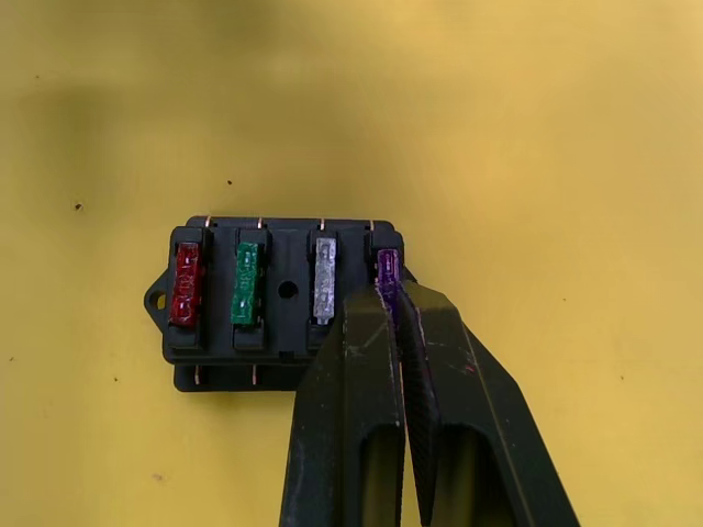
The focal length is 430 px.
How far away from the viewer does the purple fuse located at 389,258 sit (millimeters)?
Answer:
113 millimeters
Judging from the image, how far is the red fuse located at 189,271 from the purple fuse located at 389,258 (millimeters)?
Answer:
55 millimeters
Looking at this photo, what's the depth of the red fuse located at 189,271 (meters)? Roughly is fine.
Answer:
0.12 meters
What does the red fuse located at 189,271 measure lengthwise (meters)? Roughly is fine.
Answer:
0.02 meters
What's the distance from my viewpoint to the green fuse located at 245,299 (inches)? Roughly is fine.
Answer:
5 inches
